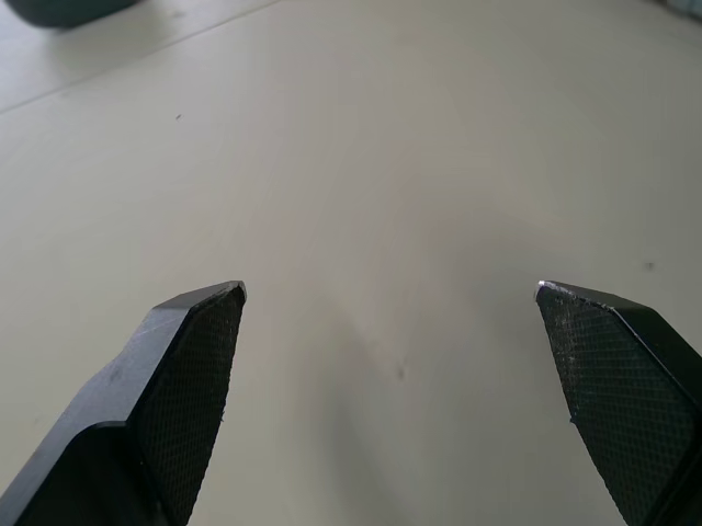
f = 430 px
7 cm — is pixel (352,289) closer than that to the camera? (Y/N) N
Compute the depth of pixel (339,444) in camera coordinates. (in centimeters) roughly 13.0 cm
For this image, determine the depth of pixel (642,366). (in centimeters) roughly 6.6 cm
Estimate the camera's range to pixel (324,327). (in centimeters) roughly 15.4 cm
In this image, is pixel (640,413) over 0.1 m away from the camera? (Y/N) N
